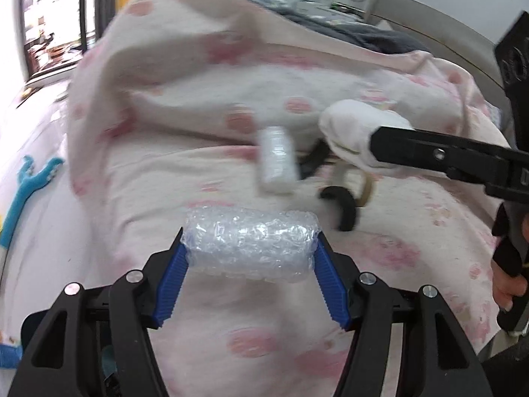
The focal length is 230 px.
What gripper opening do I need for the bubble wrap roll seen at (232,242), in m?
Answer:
The bubble wrap roll seen at (232,242): about 0.032 m.
